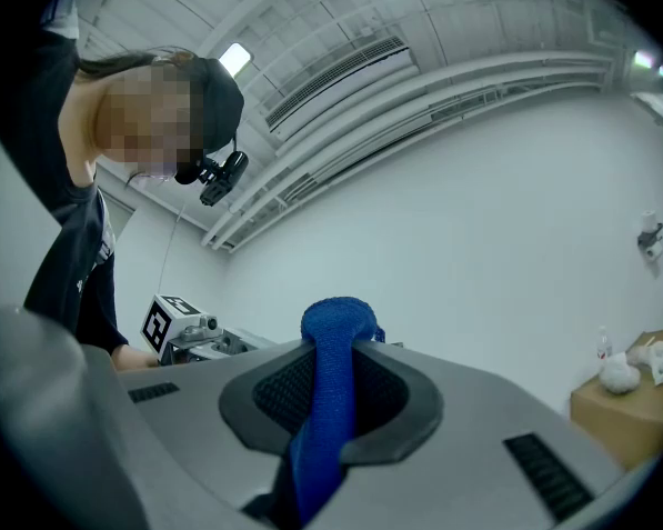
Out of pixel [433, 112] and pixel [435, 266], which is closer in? pixel [435, 266]
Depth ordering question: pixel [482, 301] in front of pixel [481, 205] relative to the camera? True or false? true
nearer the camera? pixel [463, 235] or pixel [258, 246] pixel [463, 235]
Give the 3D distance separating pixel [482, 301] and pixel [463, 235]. approx. 36.7 cm
